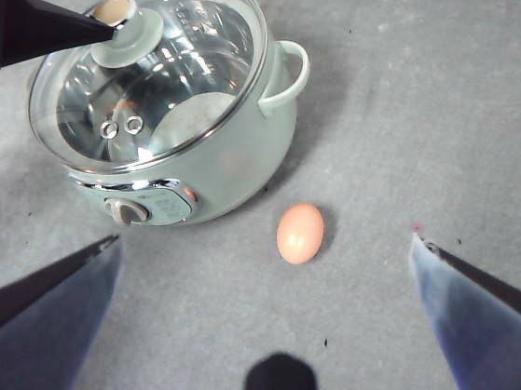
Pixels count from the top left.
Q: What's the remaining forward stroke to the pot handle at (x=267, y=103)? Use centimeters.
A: 23.7 centimeters
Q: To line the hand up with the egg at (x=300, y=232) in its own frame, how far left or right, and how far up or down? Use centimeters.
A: Right by 2.3 centimeters, then down by 12.2 centimeters
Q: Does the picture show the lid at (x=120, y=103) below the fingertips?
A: No
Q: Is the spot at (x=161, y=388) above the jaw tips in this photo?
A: No
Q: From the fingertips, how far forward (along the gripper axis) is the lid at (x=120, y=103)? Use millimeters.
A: 344 millimeters
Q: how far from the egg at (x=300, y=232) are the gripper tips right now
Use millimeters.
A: 249 millimeters
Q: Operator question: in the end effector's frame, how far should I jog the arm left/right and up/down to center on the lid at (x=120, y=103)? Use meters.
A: Left by 0.170 meters, then down by 0.032 meters
